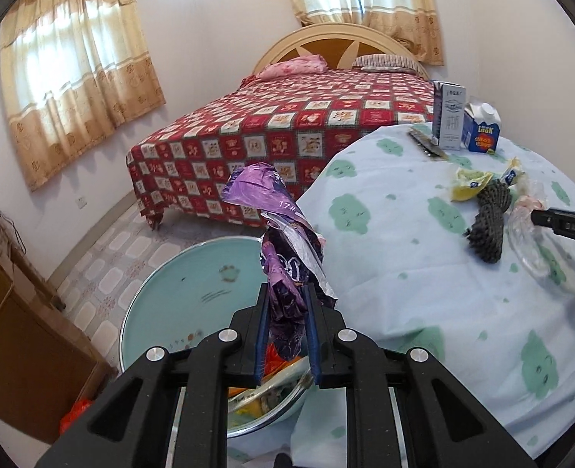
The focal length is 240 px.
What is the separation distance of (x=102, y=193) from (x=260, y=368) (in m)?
2.20

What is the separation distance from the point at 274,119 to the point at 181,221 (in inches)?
40.45

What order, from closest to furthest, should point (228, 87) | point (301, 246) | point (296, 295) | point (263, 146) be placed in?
point (296, 295) < point (301, 246) < point (263, 146) < point (228, 87)

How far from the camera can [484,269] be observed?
17.0 centimetres

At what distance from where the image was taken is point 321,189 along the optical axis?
32.2 centimetres

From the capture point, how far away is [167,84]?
6.152ft

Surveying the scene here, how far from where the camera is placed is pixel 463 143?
36.4 centimetres

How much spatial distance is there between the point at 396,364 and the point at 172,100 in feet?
8.95

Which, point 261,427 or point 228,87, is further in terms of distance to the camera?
point 228,87

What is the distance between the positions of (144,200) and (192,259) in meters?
1.20

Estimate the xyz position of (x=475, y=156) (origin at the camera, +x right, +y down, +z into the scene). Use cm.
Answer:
(35.6, -14.6, 32.6)

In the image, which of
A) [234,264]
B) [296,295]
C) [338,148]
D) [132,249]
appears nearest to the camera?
[296,295]

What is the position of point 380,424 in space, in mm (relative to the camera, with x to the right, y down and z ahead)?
(22, 45, 39)

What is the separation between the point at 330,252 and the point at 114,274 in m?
1.49

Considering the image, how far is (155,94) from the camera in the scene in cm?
175.1

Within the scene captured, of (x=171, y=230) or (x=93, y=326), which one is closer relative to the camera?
(x=93, y=326)

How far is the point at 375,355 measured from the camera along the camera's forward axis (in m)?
0.06

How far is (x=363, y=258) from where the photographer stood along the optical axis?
207mm

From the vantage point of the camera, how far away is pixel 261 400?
28.6 cm

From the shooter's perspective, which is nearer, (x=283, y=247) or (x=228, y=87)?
(x=283, y=247)

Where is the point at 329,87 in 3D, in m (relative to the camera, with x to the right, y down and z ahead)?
(0.214, -0.736, 1.024)

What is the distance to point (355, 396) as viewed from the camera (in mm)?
50

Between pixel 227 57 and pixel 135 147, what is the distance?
212.3 centimetres
